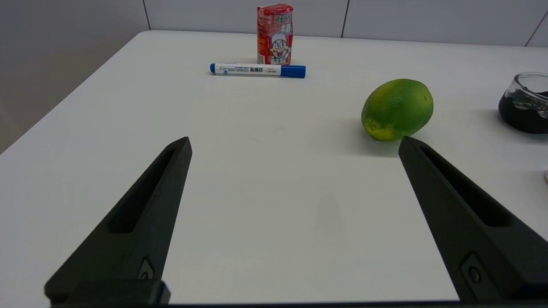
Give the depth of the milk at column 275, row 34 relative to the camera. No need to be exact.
About 0.42 m.
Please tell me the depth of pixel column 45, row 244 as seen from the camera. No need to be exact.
About 0.20 m.
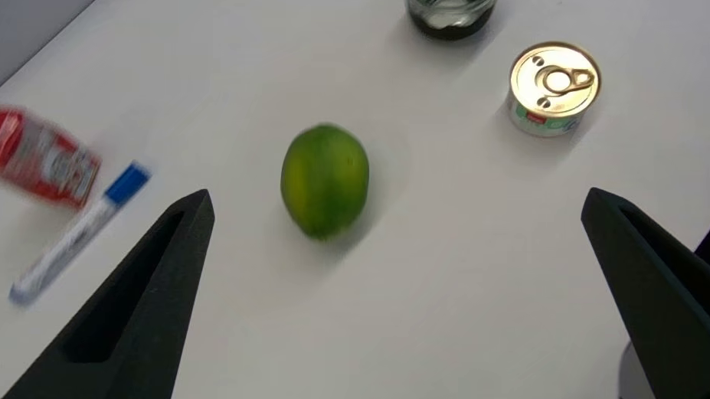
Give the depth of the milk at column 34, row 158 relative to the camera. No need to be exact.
About 0.38 m.
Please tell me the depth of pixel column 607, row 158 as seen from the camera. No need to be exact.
About 0.37 m.
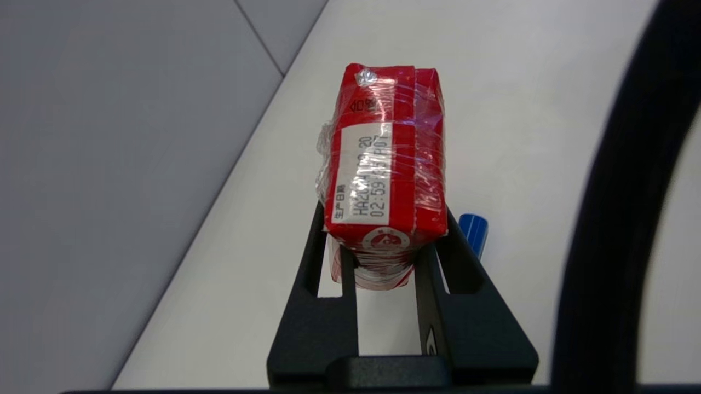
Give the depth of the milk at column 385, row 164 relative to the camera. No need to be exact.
About 0.09 m.
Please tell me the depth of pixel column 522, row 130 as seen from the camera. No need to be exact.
About 0.24 m.
